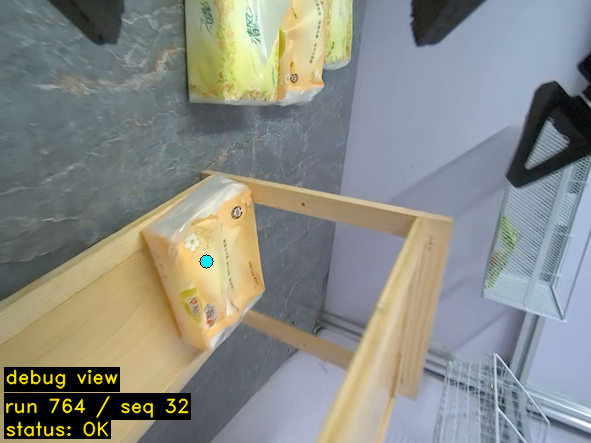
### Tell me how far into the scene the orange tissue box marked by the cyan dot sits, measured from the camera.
About 27.6 cm.

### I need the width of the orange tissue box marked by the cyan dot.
About 9.4 cm.

